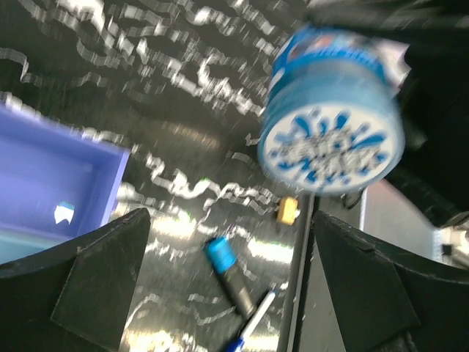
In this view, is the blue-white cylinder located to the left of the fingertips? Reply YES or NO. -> NO.
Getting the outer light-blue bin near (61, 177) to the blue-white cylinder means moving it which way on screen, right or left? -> Right.
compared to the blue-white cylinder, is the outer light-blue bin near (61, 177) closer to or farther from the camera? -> Farther.
